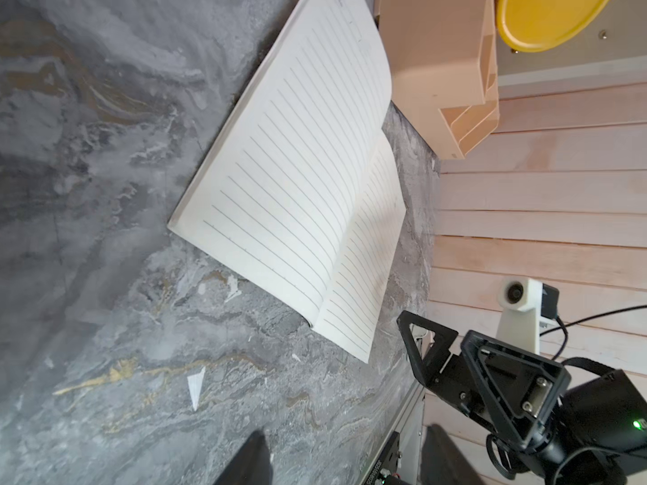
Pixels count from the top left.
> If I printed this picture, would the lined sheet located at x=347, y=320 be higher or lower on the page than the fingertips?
higher
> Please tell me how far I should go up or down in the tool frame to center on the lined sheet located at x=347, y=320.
down: 8.6 cm
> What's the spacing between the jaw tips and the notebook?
12.8 cm
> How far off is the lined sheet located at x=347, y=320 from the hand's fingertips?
19.6 cm
